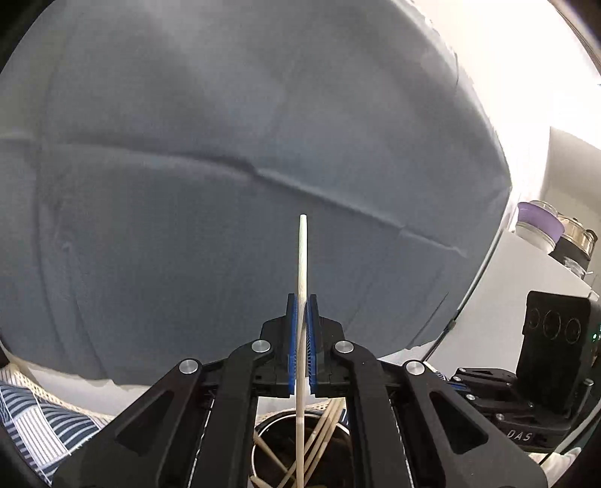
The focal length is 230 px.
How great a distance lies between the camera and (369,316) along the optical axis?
1.128 ft

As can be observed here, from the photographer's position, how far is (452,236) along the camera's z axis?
0.368 m

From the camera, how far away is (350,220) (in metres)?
0.233

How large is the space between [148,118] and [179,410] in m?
0.166

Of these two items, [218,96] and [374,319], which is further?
[374,319]

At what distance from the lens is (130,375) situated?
201mm

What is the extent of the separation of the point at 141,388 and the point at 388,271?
397 millimetres

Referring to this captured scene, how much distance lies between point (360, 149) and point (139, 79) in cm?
19.9

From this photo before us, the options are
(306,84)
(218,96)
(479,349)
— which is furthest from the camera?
(479,349)

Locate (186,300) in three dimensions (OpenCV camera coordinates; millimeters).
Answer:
(-105, 52, 192)

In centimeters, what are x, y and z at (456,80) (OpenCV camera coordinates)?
(22.7, -23.7, 20.9)

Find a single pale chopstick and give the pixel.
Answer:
(302, 259)

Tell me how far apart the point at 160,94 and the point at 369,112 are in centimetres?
18.0

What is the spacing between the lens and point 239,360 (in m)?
0.067

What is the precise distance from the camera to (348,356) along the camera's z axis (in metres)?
0.070

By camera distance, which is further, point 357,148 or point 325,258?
point 325,258

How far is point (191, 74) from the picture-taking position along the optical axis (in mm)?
114

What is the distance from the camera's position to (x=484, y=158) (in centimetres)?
32.5
